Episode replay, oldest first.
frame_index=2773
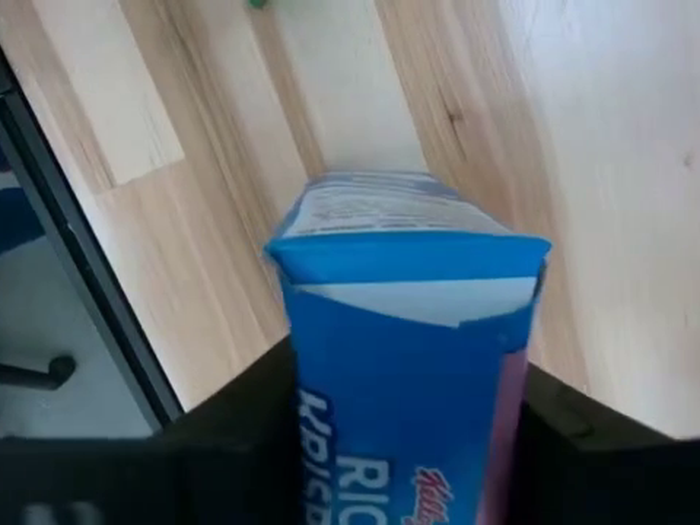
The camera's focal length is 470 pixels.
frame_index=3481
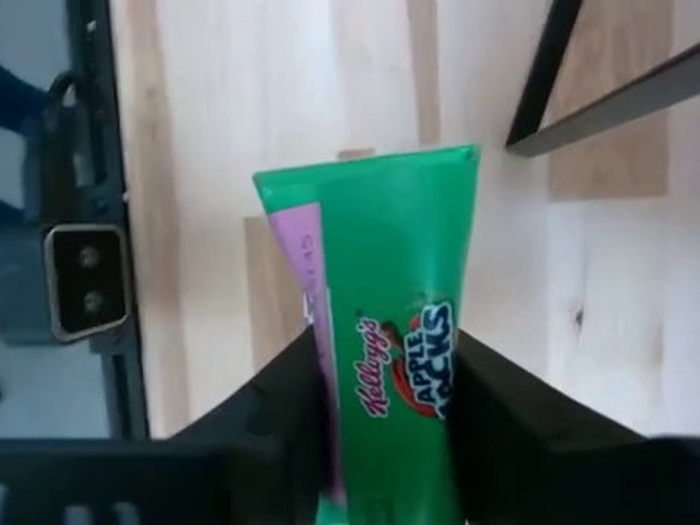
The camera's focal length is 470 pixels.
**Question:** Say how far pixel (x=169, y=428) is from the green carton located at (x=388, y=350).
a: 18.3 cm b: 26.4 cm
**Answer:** a: 18.3 cm

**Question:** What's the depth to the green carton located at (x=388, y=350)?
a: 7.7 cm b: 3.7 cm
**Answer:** a: 7.7 cm

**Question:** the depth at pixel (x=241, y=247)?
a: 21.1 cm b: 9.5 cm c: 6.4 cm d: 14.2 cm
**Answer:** a: 21.1 cm

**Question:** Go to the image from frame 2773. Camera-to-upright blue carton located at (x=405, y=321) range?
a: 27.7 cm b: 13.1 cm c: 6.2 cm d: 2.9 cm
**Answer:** c: 6.2 cm

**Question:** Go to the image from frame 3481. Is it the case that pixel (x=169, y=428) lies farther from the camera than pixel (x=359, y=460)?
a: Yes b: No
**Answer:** a: Yes

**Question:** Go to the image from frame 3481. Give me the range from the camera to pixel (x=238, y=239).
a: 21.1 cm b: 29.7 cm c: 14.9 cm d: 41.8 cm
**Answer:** a: 21.1 cm

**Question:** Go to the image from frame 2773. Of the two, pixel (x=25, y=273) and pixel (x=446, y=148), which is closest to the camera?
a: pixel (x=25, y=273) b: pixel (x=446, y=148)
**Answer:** b: pixel (x=446, y=148)

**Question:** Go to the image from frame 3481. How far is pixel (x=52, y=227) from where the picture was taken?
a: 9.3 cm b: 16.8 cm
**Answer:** b: 16.8 cm

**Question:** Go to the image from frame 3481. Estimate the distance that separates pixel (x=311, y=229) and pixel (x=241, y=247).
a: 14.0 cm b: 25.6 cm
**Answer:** a: 14.0 cm

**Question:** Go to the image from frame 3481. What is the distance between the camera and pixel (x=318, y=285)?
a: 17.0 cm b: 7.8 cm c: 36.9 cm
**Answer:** b: 7.8 cm

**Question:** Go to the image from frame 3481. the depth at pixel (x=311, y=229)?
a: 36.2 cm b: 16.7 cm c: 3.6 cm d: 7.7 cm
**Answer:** d: 7.7 cm

